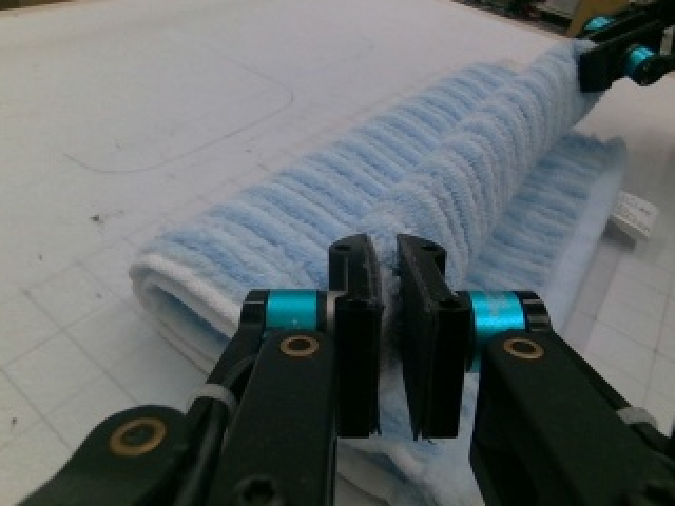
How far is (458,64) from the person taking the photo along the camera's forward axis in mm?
387

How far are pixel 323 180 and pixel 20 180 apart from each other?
0.137 meters

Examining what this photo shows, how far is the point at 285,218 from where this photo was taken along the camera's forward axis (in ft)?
0.542

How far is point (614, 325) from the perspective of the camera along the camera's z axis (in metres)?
0.186

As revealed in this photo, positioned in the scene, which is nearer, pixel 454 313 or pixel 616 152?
pixel 454 313

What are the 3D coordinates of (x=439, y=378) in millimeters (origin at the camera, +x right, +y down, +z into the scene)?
(18, 22, 80)

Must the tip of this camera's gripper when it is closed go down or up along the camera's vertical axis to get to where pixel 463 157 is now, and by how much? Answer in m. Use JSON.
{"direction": "up", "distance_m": 0.044}

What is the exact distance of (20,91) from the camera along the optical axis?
0.259 m

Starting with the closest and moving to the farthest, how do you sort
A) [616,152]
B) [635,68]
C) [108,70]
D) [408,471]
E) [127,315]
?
[408,471] → [127,315] → [635,68] → [616,152] → [108,70]

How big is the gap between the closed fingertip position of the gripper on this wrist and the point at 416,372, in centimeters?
3.2

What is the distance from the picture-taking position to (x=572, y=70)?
0.241 metres

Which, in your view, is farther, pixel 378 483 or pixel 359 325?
pixel 378 483

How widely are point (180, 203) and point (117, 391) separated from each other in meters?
0.093

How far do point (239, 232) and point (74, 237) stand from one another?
0.078 meters

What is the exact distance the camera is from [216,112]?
26.9 cm

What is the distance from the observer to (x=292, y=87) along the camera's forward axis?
30.9 centimetres

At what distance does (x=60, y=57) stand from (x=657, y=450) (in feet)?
1.180

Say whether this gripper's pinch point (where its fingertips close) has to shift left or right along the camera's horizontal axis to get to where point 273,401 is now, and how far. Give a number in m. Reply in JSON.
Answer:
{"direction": "left", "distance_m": 0.018}

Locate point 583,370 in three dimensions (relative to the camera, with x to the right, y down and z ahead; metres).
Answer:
(0.037, 0.018, 0.069)

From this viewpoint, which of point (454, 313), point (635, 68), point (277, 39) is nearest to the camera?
point (454, 313)

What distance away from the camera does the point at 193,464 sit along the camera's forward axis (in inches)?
2.14

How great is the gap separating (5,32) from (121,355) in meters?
0.296

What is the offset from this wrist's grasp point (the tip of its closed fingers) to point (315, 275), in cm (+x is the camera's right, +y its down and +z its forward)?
(-1.6, -0.1, 2.8)

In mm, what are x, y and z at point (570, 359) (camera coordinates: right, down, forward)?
(34, 15, 66)

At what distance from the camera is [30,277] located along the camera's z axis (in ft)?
0.538

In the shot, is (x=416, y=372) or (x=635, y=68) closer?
(x=416, y=372)

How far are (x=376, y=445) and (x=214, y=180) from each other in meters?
0.155
